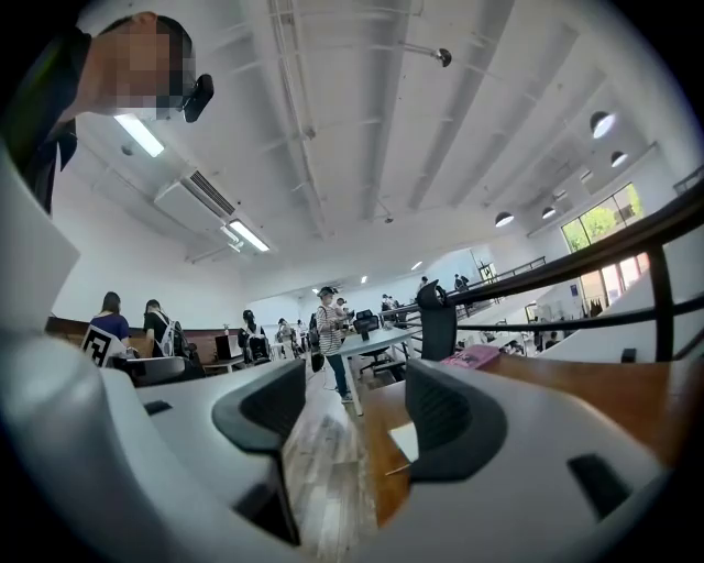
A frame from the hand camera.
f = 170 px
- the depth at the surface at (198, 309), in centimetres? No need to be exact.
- 249 centimetres
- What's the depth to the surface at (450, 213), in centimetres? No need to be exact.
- 458 centimetres
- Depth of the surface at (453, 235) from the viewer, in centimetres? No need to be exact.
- 448 centimetres
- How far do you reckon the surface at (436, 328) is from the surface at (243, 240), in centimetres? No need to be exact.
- 336 centimetres
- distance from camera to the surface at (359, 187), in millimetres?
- 3262 millimetres
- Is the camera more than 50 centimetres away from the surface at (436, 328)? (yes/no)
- yes
